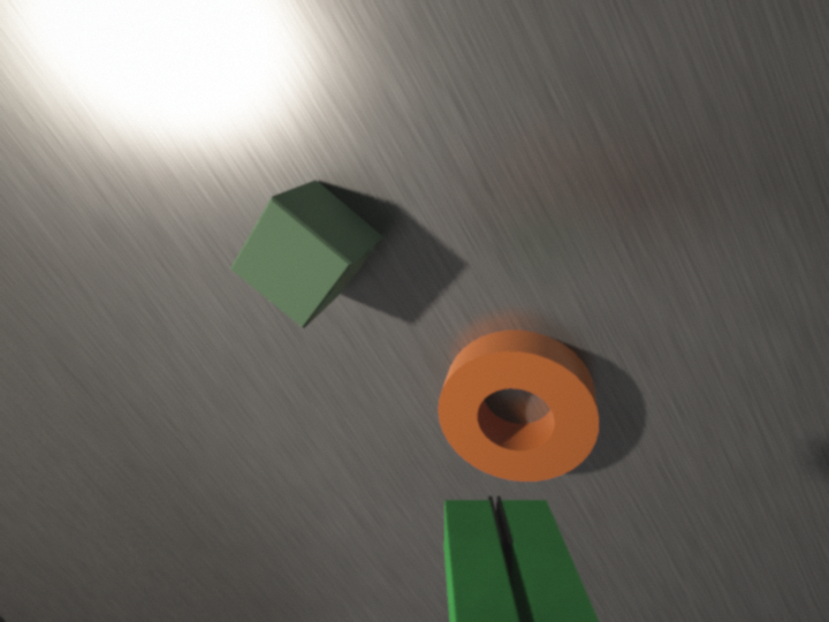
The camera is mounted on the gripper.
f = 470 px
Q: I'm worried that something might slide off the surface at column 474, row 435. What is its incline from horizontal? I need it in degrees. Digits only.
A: 1
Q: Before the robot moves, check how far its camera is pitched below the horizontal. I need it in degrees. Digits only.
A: 61
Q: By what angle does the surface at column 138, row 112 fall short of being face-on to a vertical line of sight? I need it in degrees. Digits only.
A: 0
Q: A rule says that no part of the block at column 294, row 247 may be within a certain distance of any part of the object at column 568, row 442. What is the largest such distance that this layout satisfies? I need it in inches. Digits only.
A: 2.3
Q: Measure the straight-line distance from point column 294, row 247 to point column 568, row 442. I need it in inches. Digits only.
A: 5.3
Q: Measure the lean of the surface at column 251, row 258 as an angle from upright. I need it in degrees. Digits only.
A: 90
